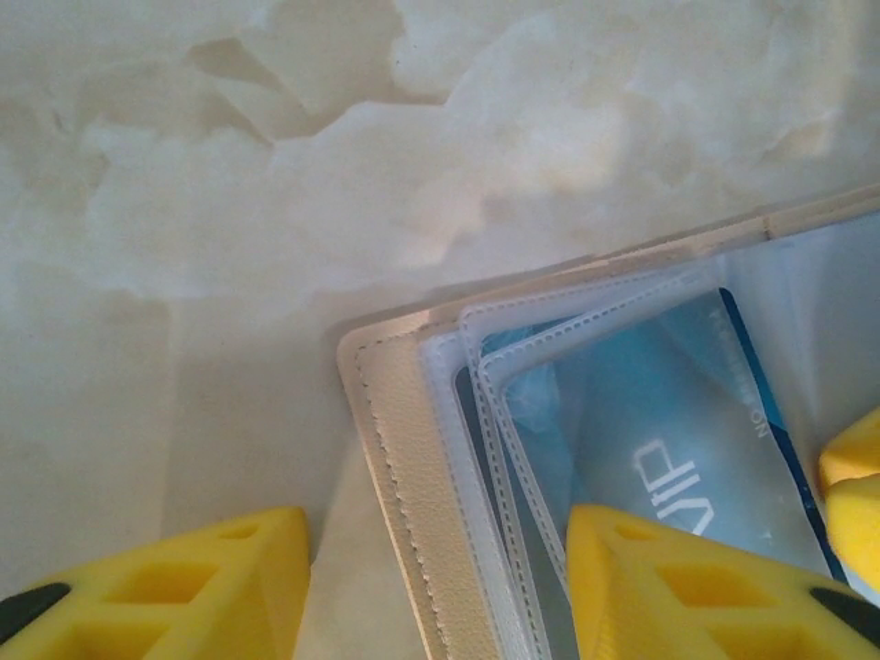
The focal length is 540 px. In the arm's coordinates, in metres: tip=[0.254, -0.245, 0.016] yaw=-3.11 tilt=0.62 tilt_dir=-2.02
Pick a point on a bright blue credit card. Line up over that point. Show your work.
Bright blue credit card: at (674, 413)
Spot straight below the gripper: (427, 524)
Offset right in the image ≈ 0.051 m
Offset up in the image ≈ 0.019 m
Image right, in the arm's axes = (cos(yaw), sin(yaw)) = (cos(-3.11), sin(-3.11)) = (-1.000, -0.032)
Image up, in the arm's axes = (-sin(yaw), cos(yaw)) = (0.032, -1.000)
Move = offset right × image right + offset up × image up = 0.051 × (-1.000, -0.032) + 0.019 × (0.032, -1.000) = (-0.050, -0.021) m
New position = tip + move = (0.254, -0.245) + (-0.050, -0.021) = (0.204, -0.266) m
Length of the move = √((-0.050)² + (-0.021)²) = 0.054 m
Already lined up (within 0.02 m)? 0.054 ≥ 0.02, so no
